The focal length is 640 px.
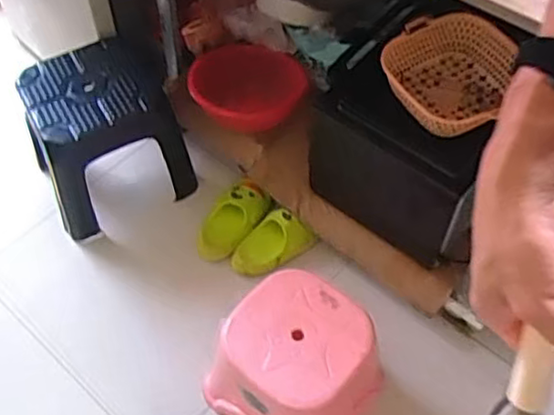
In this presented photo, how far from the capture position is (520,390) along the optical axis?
455mm

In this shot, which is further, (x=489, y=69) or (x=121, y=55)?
(x=121, y=55)

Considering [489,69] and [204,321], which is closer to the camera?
[489,69]

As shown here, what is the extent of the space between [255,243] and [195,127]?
31.9 cm

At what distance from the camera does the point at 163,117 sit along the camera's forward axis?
1.357 metres

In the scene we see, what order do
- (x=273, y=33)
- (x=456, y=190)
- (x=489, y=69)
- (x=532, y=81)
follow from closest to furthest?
(x=532, y=81), (x=456, y=190), (x=489, y=69), (x=273, y=33)

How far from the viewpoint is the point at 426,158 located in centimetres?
109.1

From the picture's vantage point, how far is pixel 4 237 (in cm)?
192.7

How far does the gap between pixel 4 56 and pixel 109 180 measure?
69.9 cm

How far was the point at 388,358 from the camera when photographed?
4.138ft

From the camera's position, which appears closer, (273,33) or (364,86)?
(364,86)

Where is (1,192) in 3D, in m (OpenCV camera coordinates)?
(-0.854, -0.047, 1.954)

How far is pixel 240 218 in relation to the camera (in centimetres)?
141.5

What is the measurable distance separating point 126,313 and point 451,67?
2.671ft

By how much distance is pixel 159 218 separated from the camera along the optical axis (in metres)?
1.502

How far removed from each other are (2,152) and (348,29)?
3.800 feet

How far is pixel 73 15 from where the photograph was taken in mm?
1526

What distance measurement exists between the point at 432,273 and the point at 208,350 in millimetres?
475

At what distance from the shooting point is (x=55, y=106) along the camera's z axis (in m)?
1.303

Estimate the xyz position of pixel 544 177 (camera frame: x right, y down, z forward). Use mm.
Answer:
(156, -18, 387)

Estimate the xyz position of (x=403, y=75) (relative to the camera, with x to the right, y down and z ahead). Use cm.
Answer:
(22.5, -23.5, 116.7)

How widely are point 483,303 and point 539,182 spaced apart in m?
0.086

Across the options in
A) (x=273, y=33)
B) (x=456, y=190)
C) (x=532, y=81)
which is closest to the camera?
(x=532, y=81)
